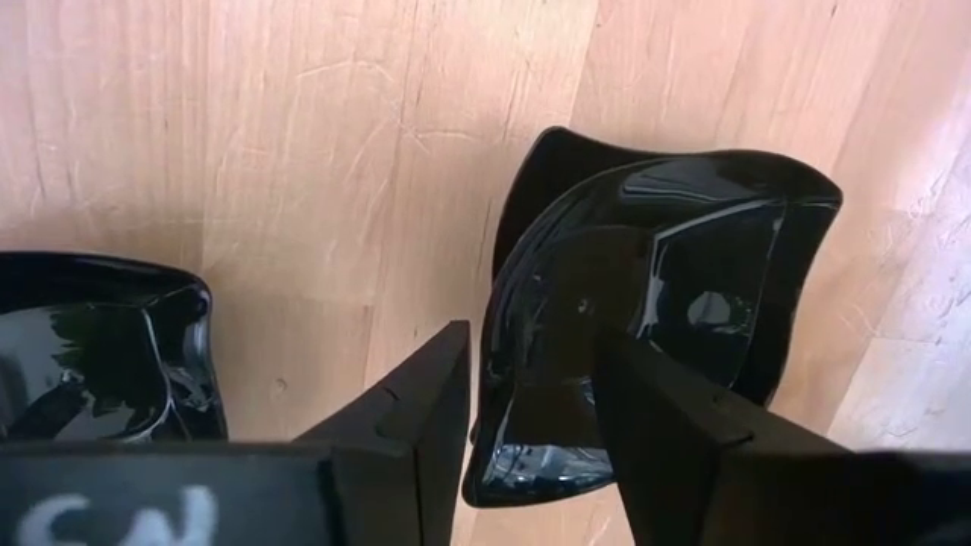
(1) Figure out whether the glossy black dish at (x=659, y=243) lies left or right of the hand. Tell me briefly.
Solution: Looks like right.
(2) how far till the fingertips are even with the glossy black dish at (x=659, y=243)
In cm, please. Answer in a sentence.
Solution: The glossy black dish at (x=659, y=243) is 2.3 centimeters ahead.
